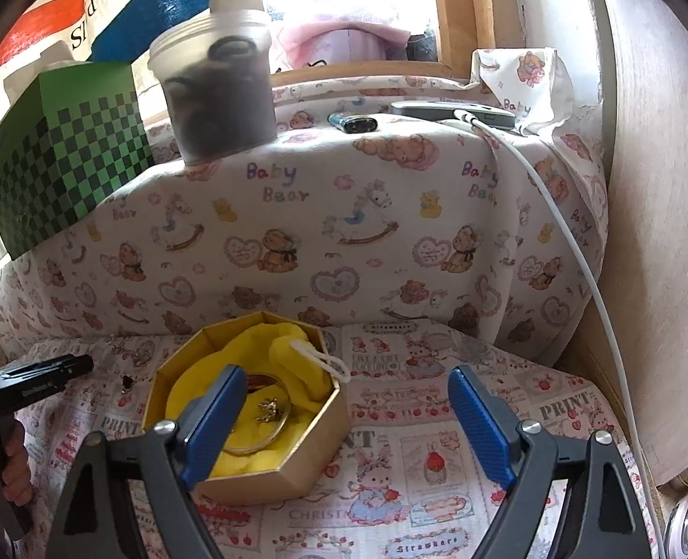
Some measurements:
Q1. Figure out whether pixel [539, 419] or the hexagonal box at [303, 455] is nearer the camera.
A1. hexagonal box at [303, 455]

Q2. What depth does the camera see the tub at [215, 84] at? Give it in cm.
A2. 13.9

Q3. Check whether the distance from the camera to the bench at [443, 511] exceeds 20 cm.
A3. no

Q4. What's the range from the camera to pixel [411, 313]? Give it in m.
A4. 0.231

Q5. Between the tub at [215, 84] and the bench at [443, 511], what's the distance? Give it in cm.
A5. 28.5

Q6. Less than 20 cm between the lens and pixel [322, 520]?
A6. yes

